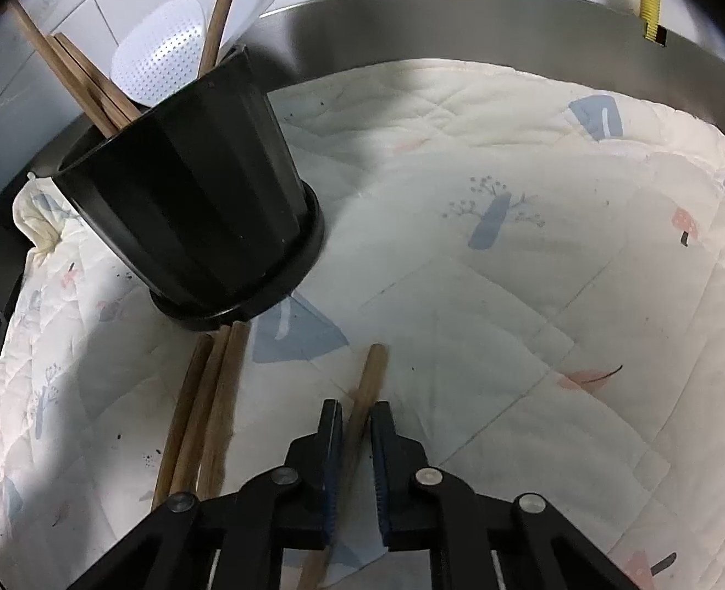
I need to know which is nearer the camera, the quilted mat at (517,293) or the black holder at (198,205). Use a full sentence.
The quilted mat at (517,293) and the black holder at (198,205) differ in depth, and the closer of them is the black holder.
how much behind point (598,466) is point (518,70)
Use a full sentence.
Measured from the camera, point (518,70) sits behind point (598,466) by 10.0 cm.
Distance of point (351,554) from the lens? Use a full sentence.
From the look of it, point (351,554) is 9.4 cm from the camera.
